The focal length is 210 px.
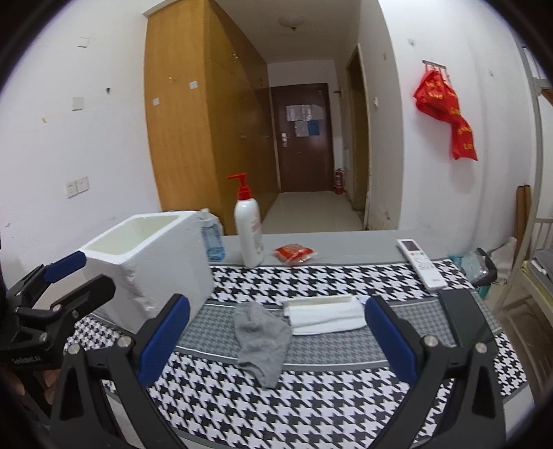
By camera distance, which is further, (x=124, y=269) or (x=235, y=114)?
(x=235, y=114)

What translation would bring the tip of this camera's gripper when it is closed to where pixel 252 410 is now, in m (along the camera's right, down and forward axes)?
(-0.029, 0.165, 0.051)

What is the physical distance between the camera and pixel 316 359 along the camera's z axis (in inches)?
9.53

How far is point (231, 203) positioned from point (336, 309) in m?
1.555

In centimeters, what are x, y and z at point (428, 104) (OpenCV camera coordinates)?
(88.0, -76.4, 81.6)

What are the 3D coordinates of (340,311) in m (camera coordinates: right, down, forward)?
(0.098, 0.118, 0.303)

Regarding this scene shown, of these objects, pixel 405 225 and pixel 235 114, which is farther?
pixel 235 114

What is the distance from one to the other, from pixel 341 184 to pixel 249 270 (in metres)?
3.468

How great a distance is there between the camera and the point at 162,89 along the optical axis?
1.177 meters

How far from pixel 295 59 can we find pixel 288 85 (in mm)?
566

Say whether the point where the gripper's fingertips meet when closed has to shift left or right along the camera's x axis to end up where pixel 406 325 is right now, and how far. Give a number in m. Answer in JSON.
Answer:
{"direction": "right", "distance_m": 0.056}

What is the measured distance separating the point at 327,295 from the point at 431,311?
0.634ft

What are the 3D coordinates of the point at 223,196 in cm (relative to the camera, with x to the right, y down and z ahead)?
(-41.2, -29.8, 159.1)

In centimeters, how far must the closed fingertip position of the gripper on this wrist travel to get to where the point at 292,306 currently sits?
21.4

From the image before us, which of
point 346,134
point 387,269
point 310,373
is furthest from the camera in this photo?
point 346,134

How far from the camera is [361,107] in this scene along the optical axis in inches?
85.08

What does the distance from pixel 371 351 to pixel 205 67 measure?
1731mm

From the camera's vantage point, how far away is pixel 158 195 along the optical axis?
159.1 cm

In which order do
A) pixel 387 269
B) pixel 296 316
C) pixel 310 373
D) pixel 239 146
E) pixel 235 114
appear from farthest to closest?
pixel 239 146, pixel 235 114, pixel 387 269, pixel 296 316, pixel 310 373

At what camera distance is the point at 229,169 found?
5.507 ft

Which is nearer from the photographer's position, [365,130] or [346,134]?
[365,130]

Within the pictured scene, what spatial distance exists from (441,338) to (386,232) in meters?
0.365

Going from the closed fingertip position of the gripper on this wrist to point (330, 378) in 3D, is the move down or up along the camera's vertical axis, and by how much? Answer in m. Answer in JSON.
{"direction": "down", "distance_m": 0.140}

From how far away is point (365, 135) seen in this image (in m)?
2.319

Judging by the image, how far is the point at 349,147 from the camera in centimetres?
277.8

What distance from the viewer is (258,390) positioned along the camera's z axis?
0.679ft

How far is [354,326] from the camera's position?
27.7cm
